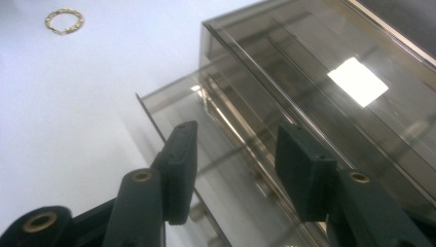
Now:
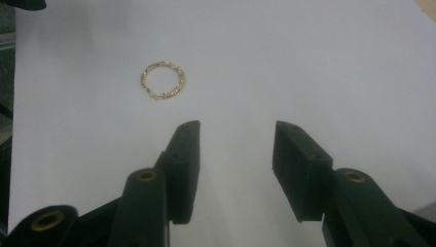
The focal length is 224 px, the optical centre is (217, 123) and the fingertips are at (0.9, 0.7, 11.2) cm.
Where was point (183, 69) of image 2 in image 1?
[81, 12]
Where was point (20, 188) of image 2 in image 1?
out of view
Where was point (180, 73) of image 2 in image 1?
[78, 15]
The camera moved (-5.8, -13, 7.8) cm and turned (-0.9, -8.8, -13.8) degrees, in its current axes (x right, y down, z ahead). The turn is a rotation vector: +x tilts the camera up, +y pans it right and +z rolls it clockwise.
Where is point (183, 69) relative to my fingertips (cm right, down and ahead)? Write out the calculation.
In image 1: (81, 12)
Lens distortion: small
Corrected for the turn = (81, 12) rotated by (0.9, 8.8, 13.8) degrees = (151, -8)
Disparity in y = -8 - 69 = -77 px
Pixels from centre = -8 - 123 = -131 px
Depth = (focal length * move down - pixels from centre * move ahead) / disparity = (224 * (-13) - (-131) * 7.8) / (-77) = (-2912 - (-1021.8)) / (-77) = -1890.2 / (-77) = 24.5 cm
Right of the camera = (x - centre x) * depth / focal length = (183 - 217) * 24.5 / 224 = -3.7 cm
Down from the camera = (y - centre y) * depth / focal length = (69 - 123) * 24.5 / 224 = -5.9 cm
Offset = (right, down, depth) - fingertips = (-3.7, -5.9, 24.5) - (0.9, 0.7, 11.2) = (-4.6, -6.6, 13.3) cm
Would closing now pinch that exact spot? no
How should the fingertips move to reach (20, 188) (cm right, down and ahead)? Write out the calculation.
In image 1: out of view, so can't triangulate
Estimated depth ≈ 17.7 cm
Right of the camera = (x - centre x) * depth / focal length = (20 - 217) * 17.7 / 224 = -15.6 cm
Down from the camera = (y - centre y) * depth / focal length = (188 - 123) * 17.7 / 224 = 5.1 cm
Offset = (right, down, depth) - fingertips = (-15.6, 5.1, 17.7) - (0.9, 0.7, 11.2) = (-16.5, 4.4, 6.5) cm
Would closing now pinch that exact spot? no
